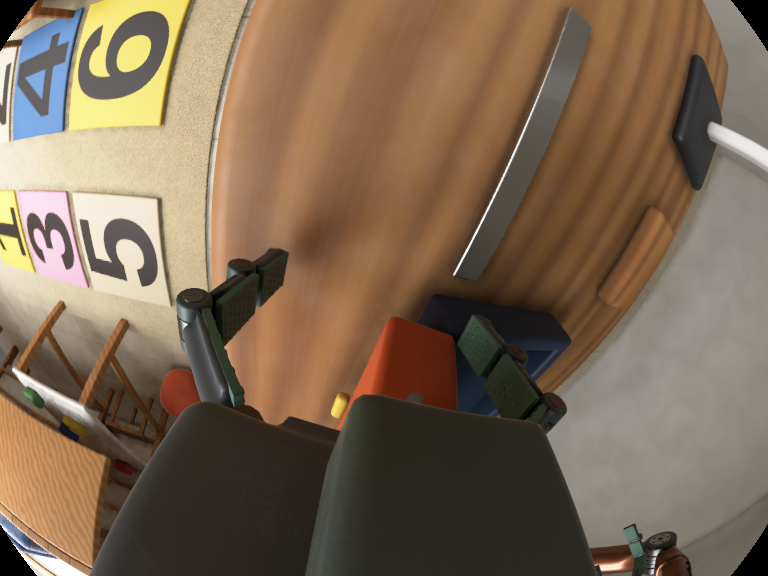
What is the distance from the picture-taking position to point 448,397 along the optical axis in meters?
0.136

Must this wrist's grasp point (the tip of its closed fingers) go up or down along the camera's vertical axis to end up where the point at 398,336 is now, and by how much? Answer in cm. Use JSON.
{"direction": "down", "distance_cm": 2.1}

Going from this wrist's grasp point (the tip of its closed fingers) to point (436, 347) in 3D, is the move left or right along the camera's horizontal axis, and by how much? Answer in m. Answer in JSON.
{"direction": "right", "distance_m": 0.032}

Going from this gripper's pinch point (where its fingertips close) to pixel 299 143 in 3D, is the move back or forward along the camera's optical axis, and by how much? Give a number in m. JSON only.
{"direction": "back", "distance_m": 0.035}

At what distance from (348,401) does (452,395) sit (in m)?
0.131

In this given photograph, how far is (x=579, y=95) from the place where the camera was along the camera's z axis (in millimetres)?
131

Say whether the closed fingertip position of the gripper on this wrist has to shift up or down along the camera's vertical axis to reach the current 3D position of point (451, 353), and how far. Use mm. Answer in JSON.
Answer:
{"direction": "down", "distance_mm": 33}

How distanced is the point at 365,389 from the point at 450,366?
0.053 metres

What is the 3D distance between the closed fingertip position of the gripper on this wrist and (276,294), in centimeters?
8.8

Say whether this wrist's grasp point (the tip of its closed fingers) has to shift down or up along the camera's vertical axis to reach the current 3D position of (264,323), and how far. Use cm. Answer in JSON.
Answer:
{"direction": "down", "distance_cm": 2.1}

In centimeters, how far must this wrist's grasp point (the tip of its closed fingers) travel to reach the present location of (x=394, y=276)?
4.0

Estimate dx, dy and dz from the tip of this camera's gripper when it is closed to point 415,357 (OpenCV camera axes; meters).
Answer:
(0.017, 0.032, -0.018)

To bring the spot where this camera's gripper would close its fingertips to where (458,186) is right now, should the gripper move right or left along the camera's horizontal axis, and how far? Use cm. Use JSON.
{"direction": "right", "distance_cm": 4.9}

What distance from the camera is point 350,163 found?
15.0 centimetres

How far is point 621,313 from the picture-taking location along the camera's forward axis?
13.29 inches

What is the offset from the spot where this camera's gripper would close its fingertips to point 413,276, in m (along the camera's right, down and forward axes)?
(0.022, -0.018, 0.039)

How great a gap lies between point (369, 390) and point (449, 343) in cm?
6.5

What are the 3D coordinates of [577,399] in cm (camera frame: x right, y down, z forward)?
(242.7, 139.9, 260.6)

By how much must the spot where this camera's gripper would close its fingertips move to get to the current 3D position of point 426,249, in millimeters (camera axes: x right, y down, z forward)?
(30, -37, 26)

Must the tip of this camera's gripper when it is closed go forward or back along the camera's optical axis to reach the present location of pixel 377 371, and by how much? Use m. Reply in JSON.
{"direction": "back", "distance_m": 0.031}
